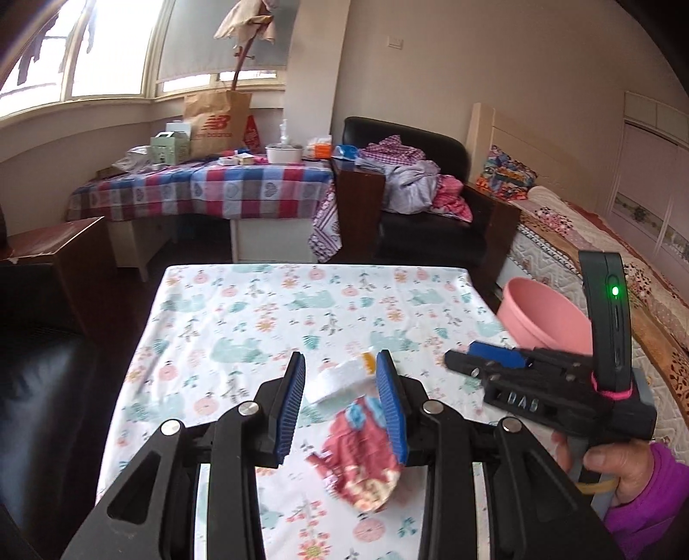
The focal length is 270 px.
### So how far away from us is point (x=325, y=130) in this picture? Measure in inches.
Approx. 53.0 in

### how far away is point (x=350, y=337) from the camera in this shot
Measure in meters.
Approx. 0.324 m

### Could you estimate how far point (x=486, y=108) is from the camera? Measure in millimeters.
Approx. 1283 mm

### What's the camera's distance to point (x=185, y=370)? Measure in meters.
Approx. 0.241 m

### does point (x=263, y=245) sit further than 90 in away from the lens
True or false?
False

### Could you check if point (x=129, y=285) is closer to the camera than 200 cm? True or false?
True

